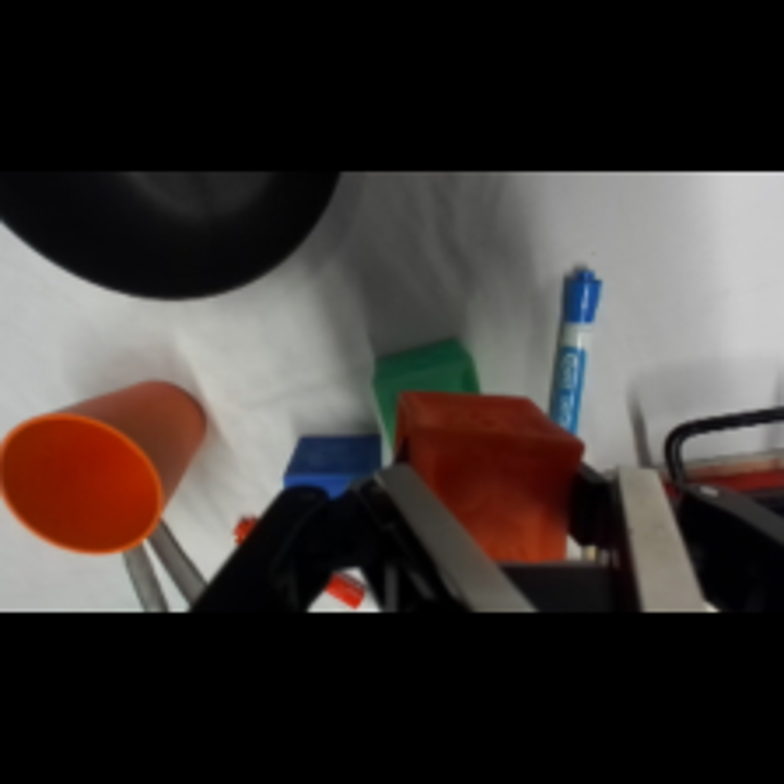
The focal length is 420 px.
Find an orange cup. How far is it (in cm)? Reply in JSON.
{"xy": [92, 477], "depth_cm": 25.1}
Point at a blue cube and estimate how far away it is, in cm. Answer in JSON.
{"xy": [334, 463], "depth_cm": 25.2}
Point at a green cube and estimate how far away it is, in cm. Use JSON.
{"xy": [446, 365], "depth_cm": 22.0}
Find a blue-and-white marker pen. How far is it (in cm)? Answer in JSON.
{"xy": [582, 292], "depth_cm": 24.2}
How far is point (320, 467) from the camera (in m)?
0.247
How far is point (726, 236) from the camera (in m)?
0.244
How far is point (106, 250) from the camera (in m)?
0.208
